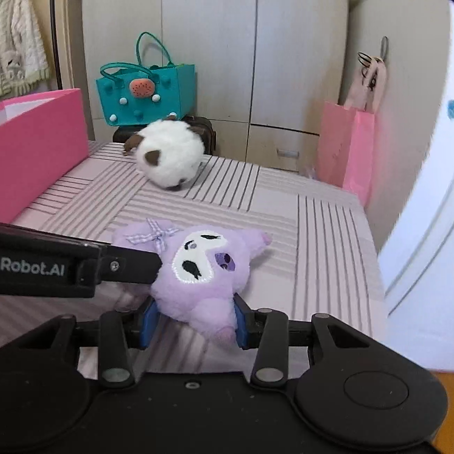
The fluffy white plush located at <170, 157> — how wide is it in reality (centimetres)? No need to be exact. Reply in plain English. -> The estimated width of the fluffy white plush located at <170, 157> is 7 centimetres.
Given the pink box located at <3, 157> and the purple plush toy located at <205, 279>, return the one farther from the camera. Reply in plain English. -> Between the purple plush toy located at <205, 279> and the pink box located at <3, 157>, the one that lies farther from the camera is the pink box.
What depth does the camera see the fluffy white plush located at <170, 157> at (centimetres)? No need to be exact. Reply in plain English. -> From where the picture was taken, the fluffy white plush located at <170, 157> is about 27 centimetres away.
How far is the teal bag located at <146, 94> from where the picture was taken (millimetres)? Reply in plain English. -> Looking through the camera, the teal bag located at <146, 94> is about 748 millimetres away.
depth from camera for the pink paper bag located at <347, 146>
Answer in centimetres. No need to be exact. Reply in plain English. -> The pink paper bag located at <347, 146> sits 54 centimetres from the camera.
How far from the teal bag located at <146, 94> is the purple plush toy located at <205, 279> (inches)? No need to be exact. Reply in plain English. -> The real-world distance between the purple plush toy located at <205, 279> and the teal bag located at <146, 94> is approximately 32 inches.
